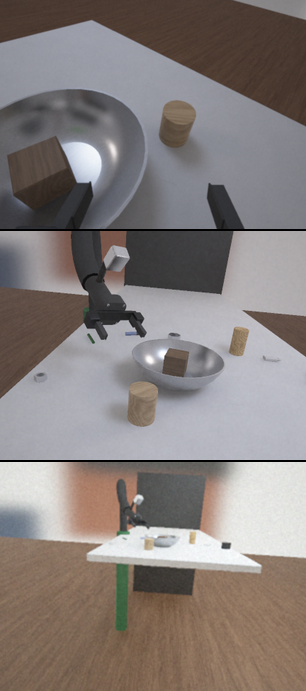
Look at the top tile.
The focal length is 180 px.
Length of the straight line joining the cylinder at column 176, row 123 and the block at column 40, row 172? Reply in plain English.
The direct distance between the cylinder at column 176, row 123 and the block at column 40, row 172 works out to 0.142 m.

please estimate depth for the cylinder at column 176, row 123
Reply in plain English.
The estimated depth of the cylinder at column 176, row 123 from the camera is 0.207 m.

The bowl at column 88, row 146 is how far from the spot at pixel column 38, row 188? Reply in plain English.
Between the spot at pixel column 38, row 188 and the bowl at column 88, row 146, the distance is 0.078 m.

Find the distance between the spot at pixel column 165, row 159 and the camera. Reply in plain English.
Looking through the camera, the spot at pixel column 165, row 159 is about 0.230 m away.

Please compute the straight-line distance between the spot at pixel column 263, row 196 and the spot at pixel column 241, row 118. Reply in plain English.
As the crow flies, the spot at pixel column 263, row 196 to the spot at pixel column 241, row 118 is 0.123 m.

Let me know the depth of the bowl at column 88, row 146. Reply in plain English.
The depth of the bowl at column 88, row 146 is 0.229 m.

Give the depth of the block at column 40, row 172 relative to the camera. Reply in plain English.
Seen from the camera, the block at column 40, row 172 lies at a depth of 0.157 m.

